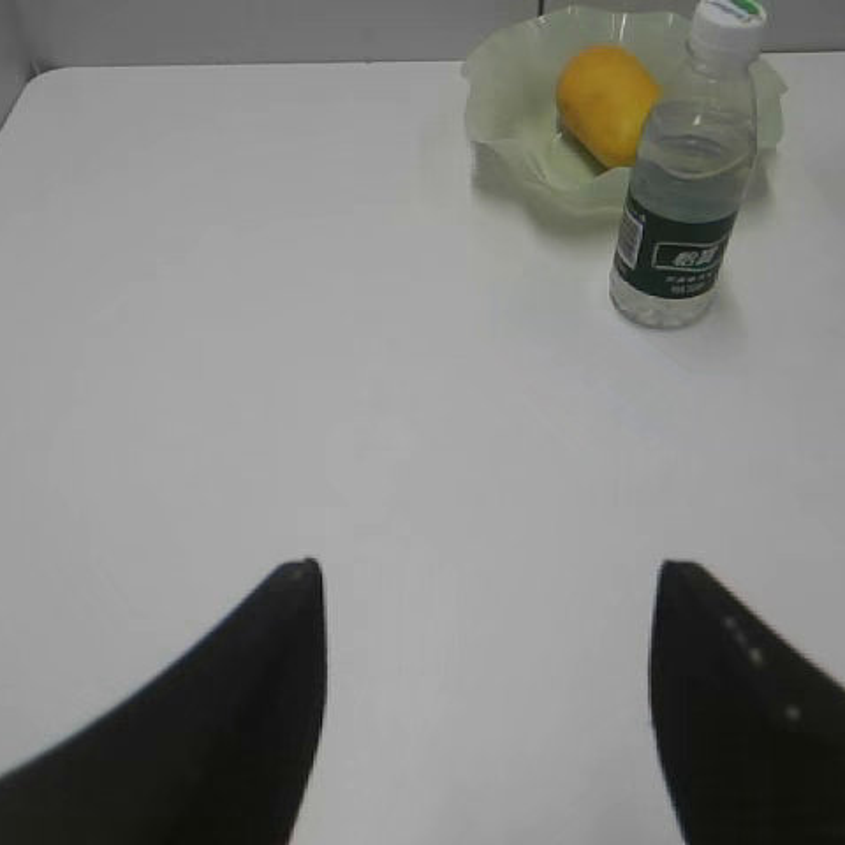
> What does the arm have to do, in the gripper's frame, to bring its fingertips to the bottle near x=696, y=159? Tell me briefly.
103 mm to the right, 32 mm up and 322 mm forward.
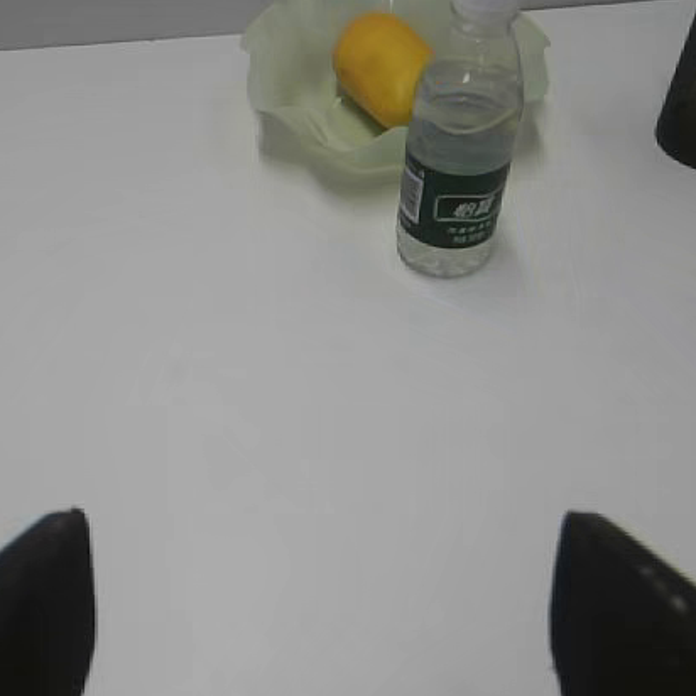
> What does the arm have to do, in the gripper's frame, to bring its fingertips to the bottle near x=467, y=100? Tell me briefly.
77 mm to the right, 43 mm up and 326 mm forward.
